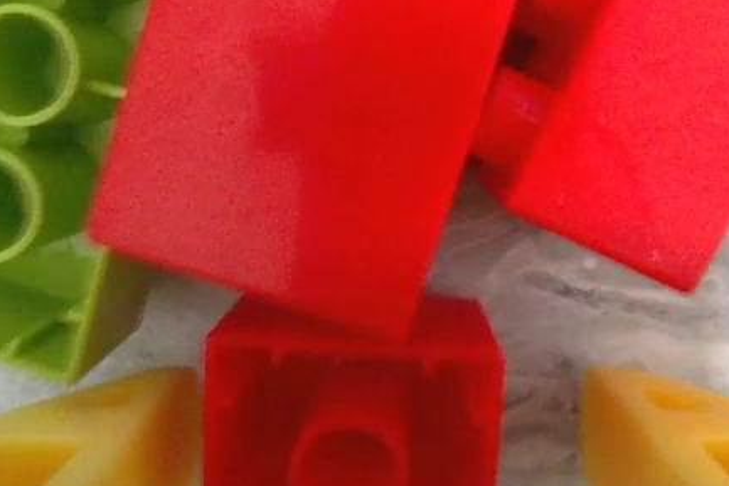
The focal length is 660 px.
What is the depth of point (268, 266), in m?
0.06
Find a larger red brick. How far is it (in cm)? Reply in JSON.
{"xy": [305, 88], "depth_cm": 6.0}
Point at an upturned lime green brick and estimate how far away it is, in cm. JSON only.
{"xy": [2, 69], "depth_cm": 7.6}
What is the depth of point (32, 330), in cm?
7.5
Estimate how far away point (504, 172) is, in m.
0.07
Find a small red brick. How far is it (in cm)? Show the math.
Pixel: (347, 422)
Edges: (202, 426), (500, 426)
Apparent span = 500 - 202 = 298 px
Actual span ≈ 3.2 cm
Distance = focal length · actual span / apparent span = 660 · 3.2 / 298 = 7.1 cm
